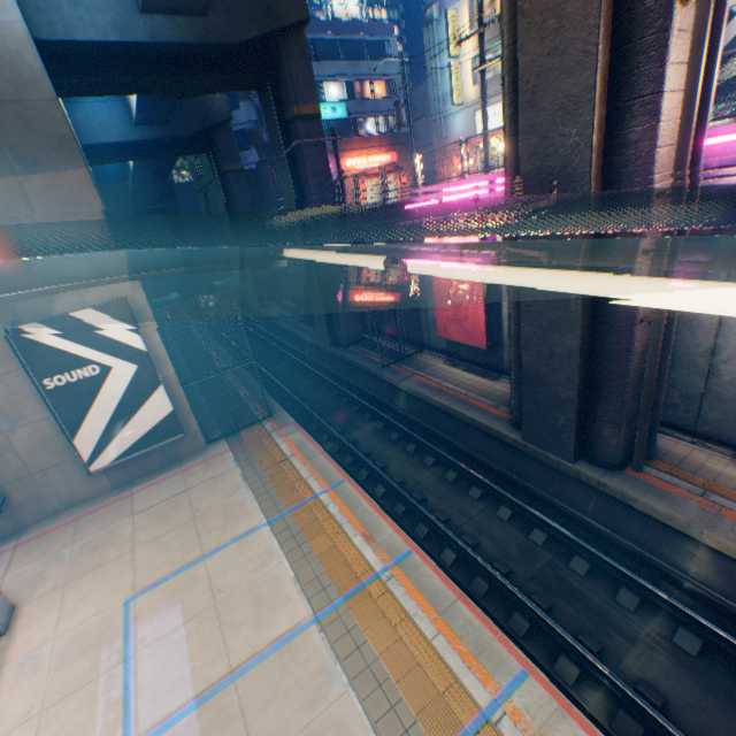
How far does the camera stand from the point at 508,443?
11.1 meters

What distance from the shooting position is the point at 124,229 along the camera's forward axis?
165 feet

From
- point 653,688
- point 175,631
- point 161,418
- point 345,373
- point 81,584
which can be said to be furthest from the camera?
point 345,373

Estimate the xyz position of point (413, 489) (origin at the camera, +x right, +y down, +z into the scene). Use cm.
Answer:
(140, 374, 1134)

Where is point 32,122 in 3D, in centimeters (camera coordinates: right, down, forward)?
(-814, -596, 894)

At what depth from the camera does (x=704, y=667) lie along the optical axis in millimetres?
6305

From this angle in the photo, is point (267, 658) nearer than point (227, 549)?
Yes

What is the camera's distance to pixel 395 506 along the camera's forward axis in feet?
35.2

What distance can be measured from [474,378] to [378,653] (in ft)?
33.2

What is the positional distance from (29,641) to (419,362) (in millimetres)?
14293

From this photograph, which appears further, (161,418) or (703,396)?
(161,418)

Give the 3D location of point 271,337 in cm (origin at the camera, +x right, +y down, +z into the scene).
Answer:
(-773, -245, 2961)

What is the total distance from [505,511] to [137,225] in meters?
59.2

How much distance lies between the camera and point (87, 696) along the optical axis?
254 inches

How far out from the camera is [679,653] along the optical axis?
6535 millimetres

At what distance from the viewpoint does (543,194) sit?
7.21m

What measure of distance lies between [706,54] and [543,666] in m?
10.8

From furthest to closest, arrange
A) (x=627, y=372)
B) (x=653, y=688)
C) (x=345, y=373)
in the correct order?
(x=345, y=373) → (x=627, y=372) → (x=653, y=688)

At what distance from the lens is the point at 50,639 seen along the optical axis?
7555 millimetres

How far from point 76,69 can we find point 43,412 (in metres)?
11.7

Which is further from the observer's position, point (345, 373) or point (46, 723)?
point (345, 373)

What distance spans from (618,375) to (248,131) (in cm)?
3462

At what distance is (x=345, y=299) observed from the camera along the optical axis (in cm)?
1950
